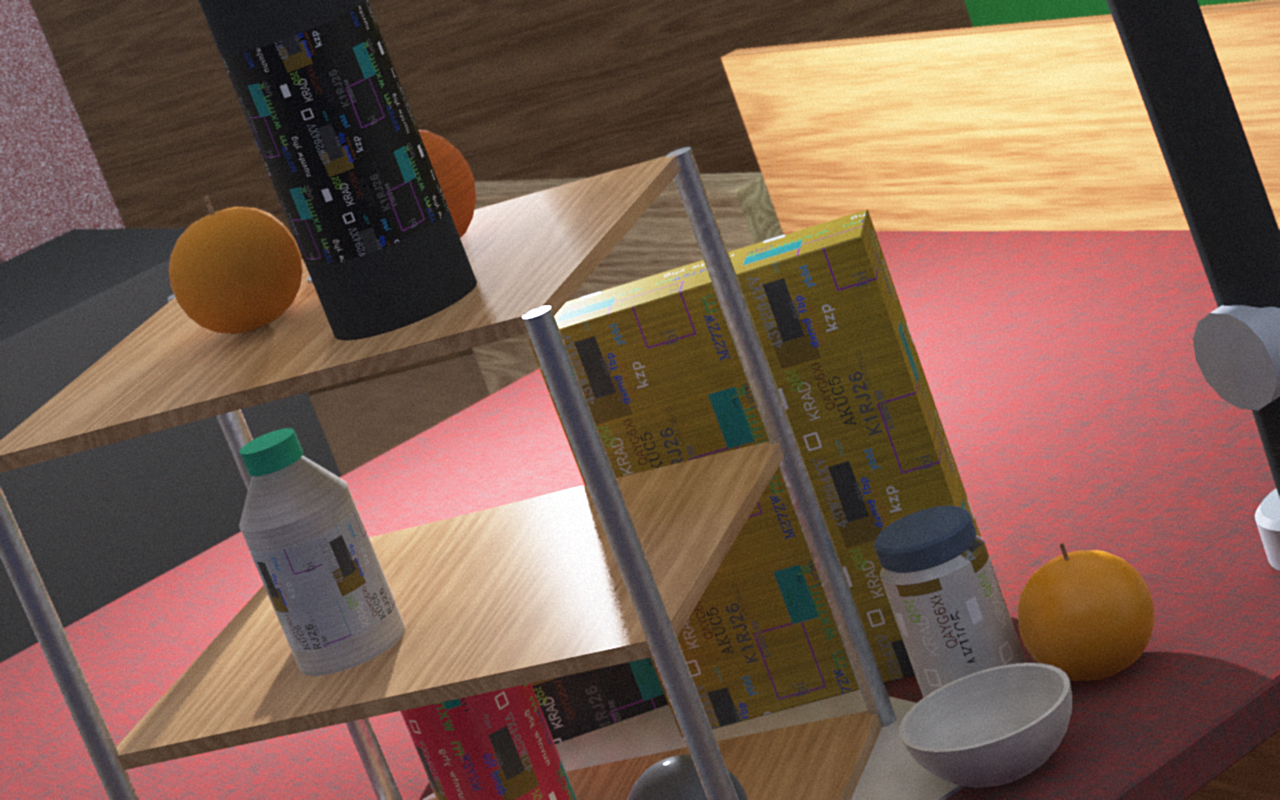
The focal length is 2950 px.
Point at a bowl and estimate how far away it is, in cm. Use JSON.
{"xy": [990, 717], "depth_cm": 160.2}
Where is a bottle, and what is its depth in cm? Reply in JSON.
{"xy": [315, 559], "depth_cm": 151.0}
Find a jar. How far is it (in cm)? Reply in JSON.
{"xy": [945, 596], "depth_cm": 161.5}
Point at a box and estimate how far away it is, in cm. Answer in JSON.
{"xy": [841, 426], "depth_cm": 168.2}
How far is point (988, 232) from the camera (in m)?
2.577
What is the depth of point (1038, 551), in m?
1.846
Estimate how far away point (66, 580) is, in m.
2.821
